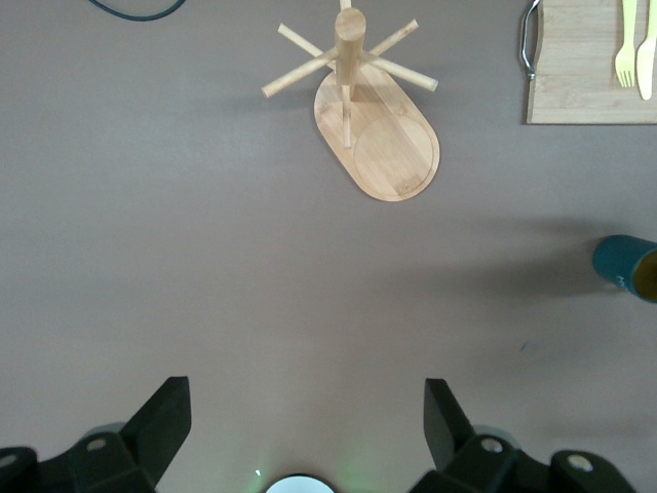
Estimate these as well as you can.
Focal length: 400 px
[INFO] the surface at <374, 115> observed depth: 59 centimeters.
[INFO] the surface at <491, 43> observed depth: 57 centimeters.
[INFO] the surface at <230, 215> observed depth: 63 centimeters.
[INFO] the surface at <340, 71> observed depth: 42 centimeters.
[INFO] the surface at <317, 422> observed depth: 70 centimeters.
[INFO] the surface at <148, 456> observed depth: 12 centimeters.
